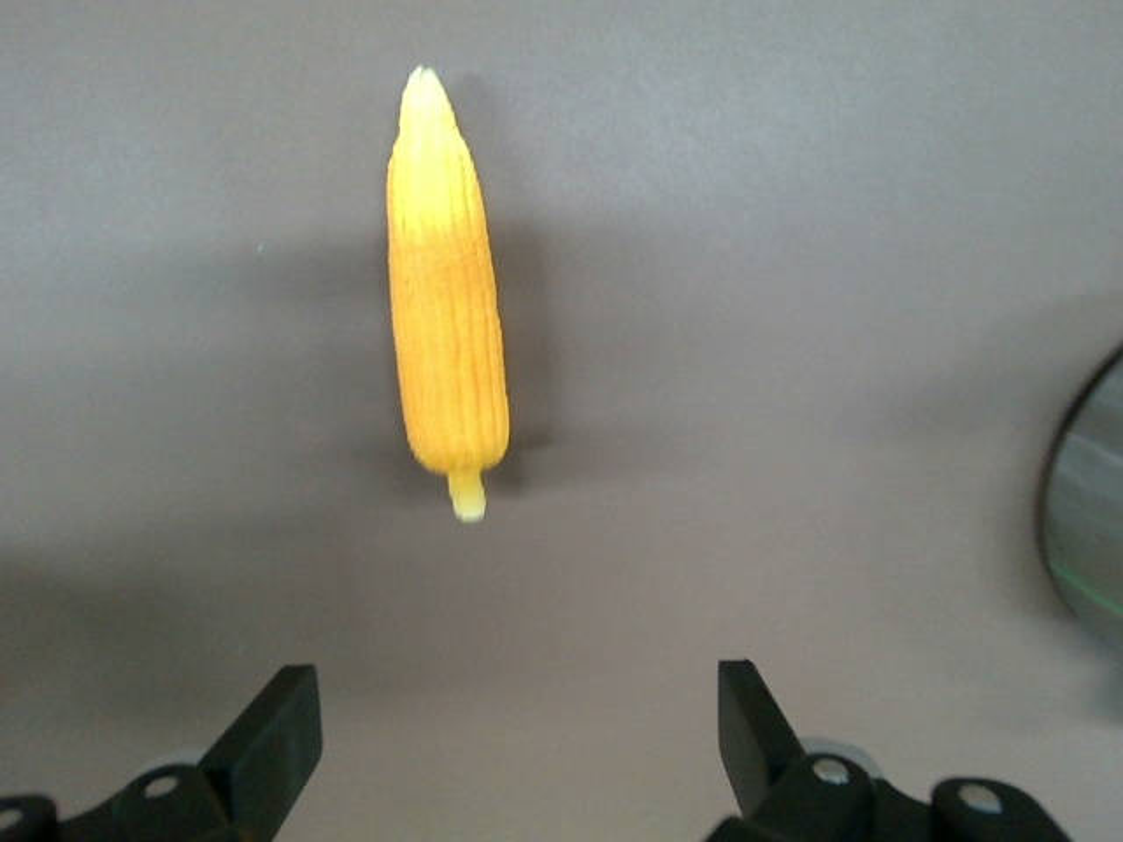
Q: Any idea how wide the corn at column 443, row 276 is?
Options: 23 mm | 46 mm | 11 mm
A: 46 mm
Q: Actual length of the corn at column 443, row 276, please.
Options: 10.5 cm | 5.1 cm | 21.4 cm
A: 21.4 cm
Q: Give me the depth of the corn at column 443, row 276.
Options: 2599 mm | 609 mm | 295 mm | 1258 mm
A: 295 mm
